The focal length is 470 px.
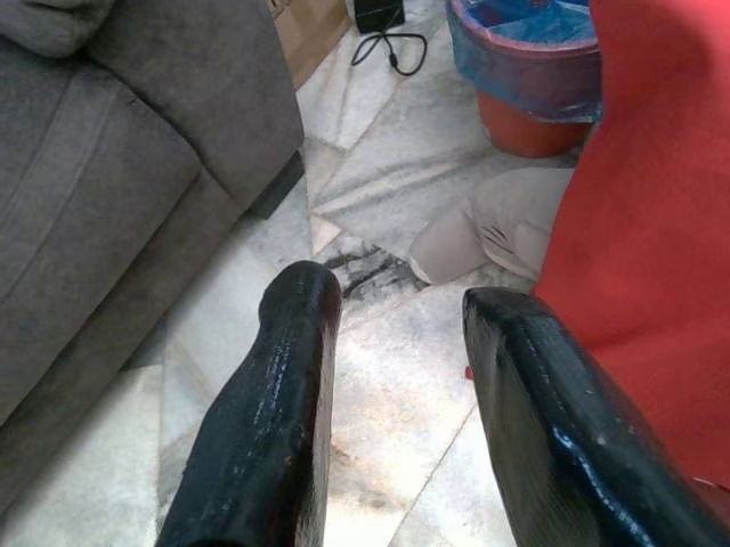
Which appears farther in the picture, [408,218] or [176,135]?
[408,218]

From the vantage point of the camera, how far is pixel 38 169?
46.8 centimetres

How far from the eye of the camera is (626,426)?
0.058m

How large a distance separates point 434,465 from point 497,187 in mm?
379

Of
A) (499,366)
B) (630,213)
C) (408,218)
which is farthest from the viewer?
(408,218)

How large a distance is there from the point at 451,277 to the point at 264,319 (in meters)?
0.644

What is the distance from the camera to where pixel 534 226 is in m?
0.524

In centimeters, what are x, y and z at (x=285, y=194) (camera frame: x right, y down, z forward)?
(-14.8, -14.0, 83.6)

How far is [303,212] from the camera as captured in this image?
82.4 cm

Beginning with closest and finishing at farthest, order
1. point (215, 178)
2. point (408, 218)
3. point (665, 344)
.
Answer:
point (665, 344)
point (215, 178)
point (408, 218)

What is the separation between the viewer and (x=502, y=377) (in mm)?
75

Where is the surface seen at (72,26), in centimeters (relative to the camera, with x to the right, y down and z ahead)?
(-26.9, -22.3, 42.2)

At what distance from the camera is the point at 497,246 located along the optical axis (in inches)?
24.32

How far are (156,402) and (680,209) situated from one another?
0.762 meters

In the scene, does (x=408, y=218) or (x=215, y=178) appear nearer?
(x=215, y=178)

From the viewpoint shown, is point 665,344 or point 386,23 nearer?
point 665,344

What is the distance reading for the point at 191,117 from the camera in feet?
1.913

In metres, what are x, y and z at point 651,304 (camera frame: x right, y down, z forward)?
(0.199, 0.023, 0.325)

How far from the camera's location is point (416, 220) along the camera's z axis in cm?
76.7

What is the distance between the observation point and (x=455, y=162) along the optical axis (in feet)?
2.599

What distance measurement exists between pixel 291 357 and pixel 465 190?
0.737m

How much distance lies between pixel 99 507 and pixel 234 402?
2.766 feet

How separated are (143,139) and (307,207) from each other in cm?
33.5
